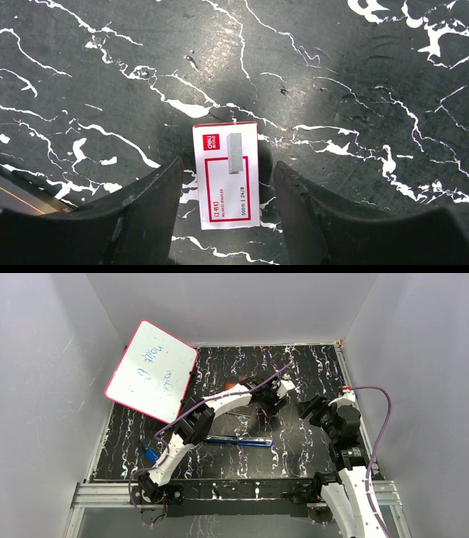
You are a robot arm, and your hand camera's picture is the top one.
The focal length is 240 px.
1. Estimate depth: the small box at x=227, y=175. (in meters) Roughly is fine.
0.15
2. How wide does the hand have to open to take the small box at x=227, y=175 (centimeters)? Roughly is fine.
4
